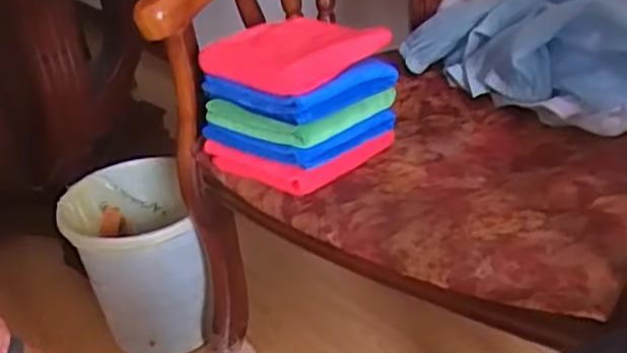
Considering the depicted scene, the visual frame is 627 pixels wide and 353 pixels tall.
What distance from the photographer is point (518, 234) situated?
25.54 inches

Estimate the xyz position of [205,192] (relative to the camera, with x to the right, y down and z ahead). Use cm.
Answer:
(-15.3, 2.2, 94.9)

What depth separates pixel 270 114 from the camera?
2.433 feet

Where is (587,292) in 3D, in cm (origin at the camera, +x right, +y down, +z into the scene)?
(23.0, 9.8, 57.2)

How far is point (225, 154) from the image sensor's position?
2.668 ft

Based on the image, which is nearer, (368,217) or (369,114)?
(368,217)

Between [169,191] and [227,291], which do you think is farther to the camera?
[169,191]

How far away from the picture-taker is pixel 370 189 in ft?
2.474

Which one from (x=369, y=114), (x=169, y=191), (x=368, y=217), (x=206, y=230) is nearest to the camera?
(x=368, y=217)

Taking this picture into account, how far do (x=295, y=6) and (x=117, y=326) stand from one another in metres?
0.609

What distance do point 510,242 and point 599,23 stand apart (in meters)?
0.288

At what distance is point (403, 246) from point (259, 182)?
8.09 inches

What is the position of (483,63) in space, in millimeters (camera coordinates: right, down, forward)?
(222, -148, 896)

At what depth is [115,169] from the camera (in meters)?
1.226

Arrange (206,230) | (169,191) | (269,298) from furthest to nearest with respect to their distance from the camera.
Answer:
(269,298) > (169,191) > (206,230)

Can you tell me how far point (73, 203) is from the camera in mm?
1150

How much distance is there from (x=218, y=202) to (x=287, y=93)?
27.8cm

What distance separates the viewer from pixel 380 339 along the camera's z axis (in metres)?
1.176

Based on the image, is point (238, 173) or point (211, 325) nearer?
point (238, 173)

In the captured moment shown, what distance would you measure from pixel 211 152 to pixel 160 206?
0.458 metres

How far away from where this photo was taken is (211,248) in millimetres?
1026

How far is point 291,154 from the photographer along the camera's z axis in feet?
2.400

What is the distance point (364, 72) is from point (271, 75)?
4.30 inches
